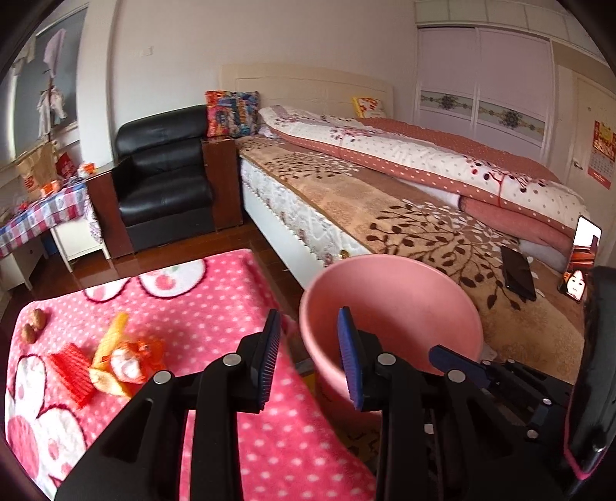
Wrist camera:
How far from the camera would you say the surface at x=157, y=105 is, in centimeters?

127 cm.

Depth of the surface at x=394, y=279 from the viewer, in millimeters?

351 mm.

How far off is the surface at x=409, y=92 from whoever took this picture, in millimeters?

2221 mm.

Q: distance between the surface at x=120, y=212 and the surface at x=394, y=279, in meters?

1.36 m.

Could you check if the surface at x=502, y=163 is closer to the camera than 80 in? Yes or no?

Yes.

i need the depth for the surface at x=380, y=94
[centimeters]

201 cm.

